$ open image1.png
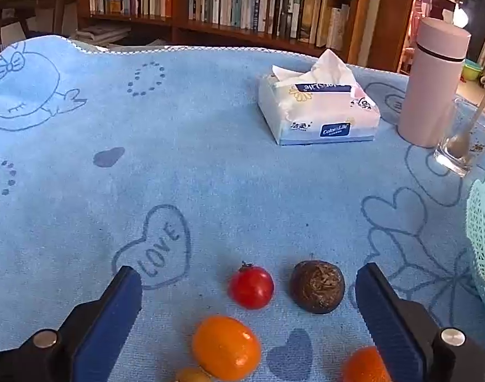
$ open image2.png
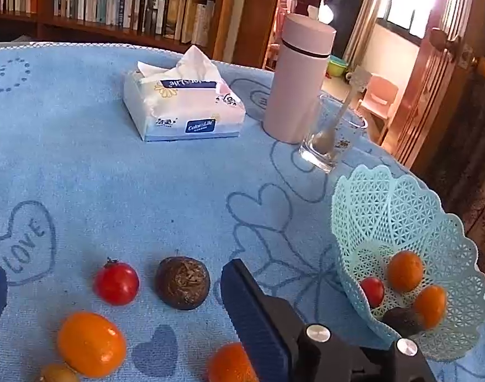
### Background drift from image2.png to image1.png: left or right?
right

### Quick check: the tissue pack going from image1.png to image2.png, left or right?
left

